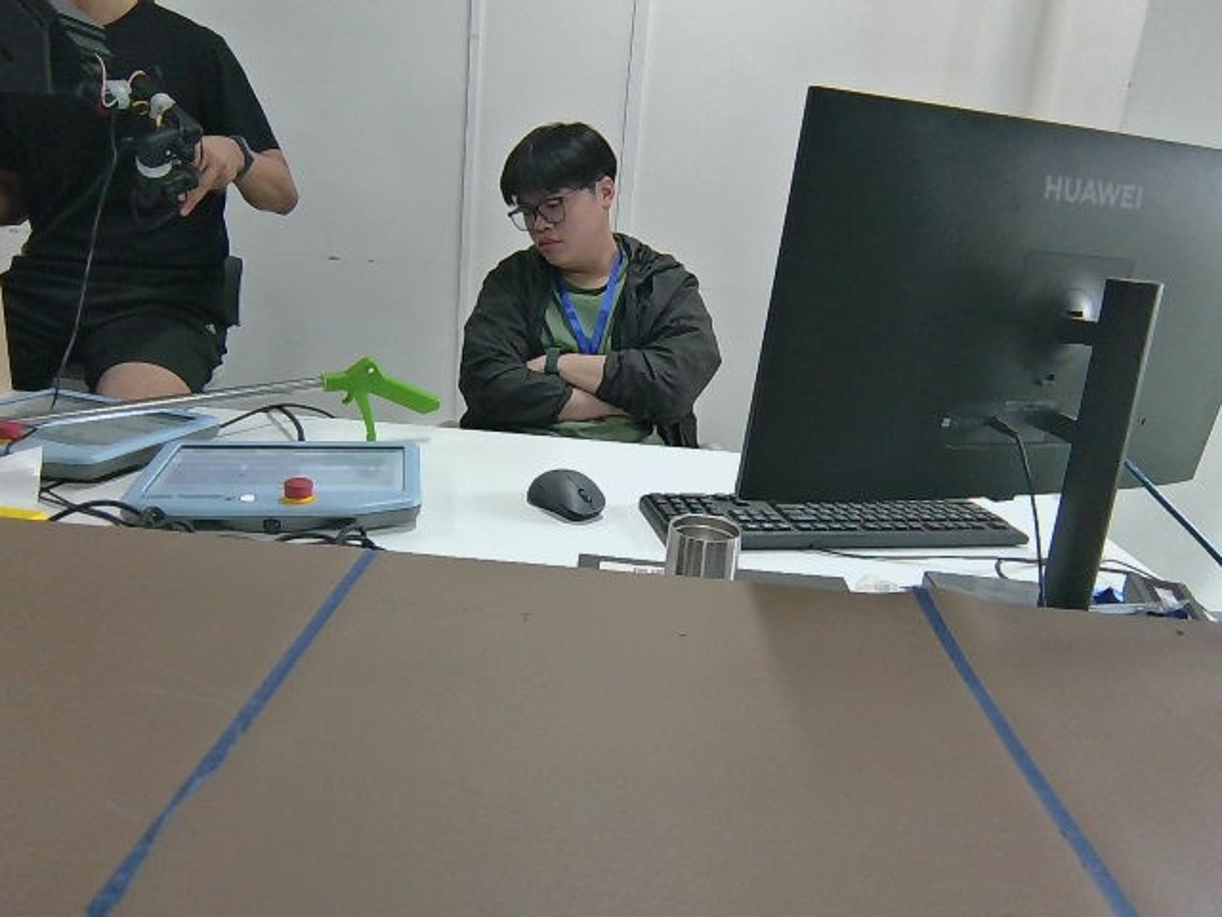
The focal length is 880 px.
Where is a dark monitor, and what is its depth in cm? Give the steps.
Pixel: (948, 230)
Edge pixels: (970, 496), (1030, 120)
Size in the image = √((1030 − 970)² + (496 − 120)²) = 381 px
Real size ≈ 31.1 cm
Depth = focal length × real size ÷ size in the image = 880 × 31.1 ÷ 381 = 71.8 cm
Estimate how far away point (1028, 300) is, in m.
0.723
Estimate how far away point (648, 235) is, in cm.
246.5
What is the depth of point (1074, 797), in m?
0.434
